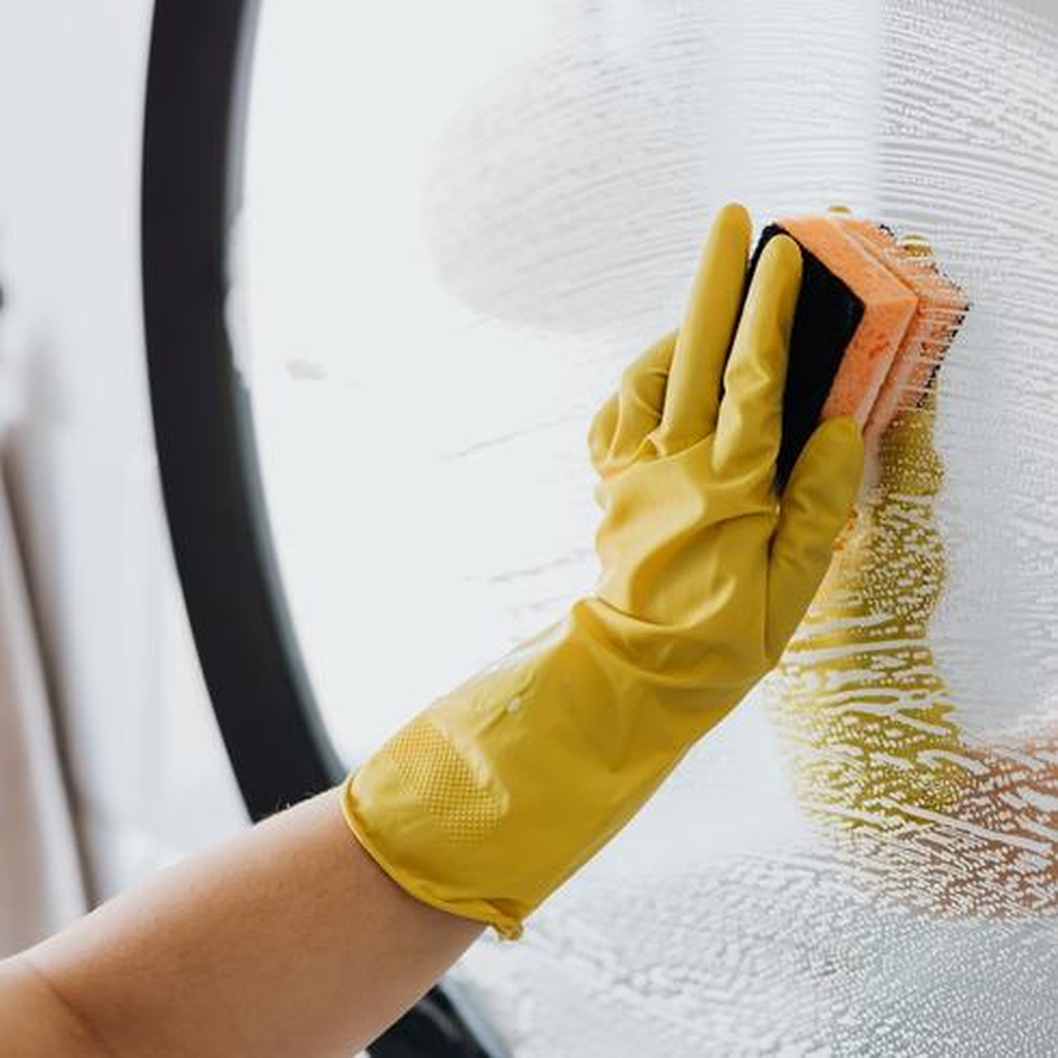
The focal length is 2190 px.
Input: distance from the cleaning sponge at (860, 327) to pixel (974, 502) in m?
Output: 0.089
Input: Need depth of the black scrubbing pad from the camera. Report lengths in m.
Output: 0.788
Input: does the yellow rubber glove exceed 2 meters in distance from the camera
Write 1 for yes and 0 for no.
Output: 0
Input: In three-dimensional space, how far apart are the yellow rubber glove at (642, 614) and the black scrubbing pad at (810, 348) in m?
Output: 0.119
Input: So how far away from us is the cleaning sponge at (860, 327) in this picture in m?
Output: 0.775
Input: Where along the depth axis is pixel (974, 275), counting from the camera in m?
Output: 0.801
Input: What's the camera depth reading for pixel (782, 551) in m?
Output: 0.805
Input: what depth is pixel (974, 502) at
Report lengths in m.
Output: 0.817
